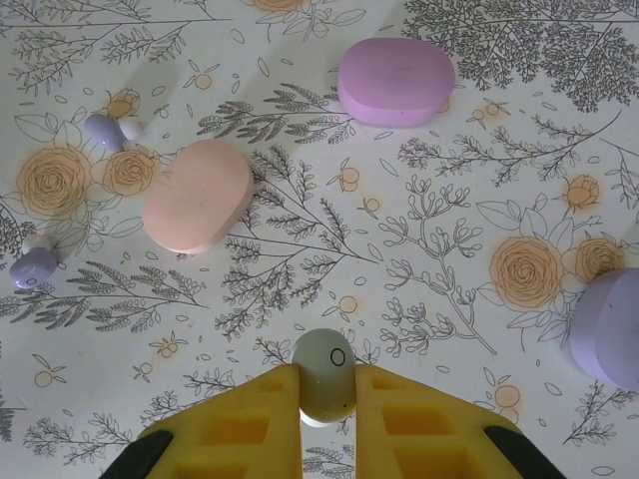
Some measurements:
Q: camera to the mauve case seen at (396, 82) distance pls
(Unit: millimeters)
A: 194mm.
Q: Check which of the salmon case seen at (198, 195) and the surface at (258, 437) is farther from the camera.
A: Probably the salmon case seen at (198, 195).
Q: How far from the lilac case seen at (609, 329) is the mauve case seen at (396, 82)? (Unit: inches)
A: approx 6.1in
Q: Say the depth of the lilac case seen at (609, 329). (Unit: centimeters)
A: The camera is 18.0cm from the lilac case seen at (609, 329).
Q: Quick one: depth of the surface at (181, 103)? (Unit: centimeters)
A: About 21.9cm from the camera.
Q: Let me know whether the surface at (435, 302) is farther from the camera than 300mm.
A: No
